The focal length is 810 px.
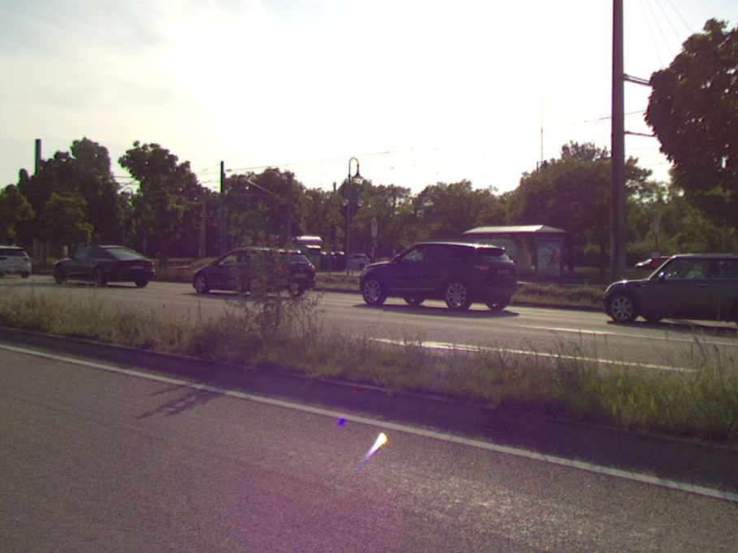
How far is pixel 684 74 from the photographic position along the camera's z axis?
1881 centimetres

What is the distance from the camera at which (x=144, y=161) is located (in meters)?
39.0

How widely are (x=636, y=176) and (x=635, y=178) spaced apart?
155 mm

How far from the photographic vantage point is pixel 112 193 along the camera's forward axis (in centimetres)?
5404

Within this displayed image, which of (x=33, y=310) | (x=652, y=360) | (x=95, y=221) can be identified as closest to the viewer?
(x=652, y=360)

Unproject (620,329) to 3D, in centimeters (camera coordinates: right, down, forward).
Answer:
(443, 89, 1419)

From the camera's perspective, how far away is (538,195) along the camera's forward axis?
2010 inches

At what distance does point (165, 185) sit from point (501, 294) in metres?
24.9

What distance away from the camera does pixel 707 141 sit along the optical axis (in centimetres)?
1792

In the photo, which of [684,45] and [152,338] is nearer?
[152,338]

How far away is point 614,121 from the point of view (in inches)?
1002

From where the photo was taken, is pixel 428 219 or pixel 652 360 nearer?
pixel 652 360

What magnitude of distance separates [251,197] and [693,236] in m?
38.6

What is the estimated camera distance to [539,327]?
1425 cm

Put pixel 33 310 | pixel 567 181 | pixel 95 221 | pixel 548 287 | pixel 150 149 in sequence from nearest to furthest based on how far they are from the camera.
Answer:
pixel 33 310, pixel 548 287, pixel 150 149, pixel 567 181, pixel 95 221

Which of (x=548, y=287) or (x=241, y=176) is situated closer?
(x=548, y=287)

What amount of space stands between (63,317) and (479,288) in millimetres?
9782

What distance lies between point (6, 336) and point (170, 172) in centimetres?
2828

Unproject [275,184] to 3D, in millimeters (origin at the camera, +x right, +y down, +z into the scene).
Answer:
(-8313, -8050, 72028)

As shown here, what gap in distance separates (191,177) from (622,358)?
33.6 m

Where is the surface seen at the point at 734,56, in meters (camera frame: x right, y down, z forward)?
(8.38, -4.91, 18.08)

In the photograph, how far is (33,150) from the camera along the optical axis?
6807 cm

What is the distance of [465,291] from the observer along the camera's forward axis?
18.9 m
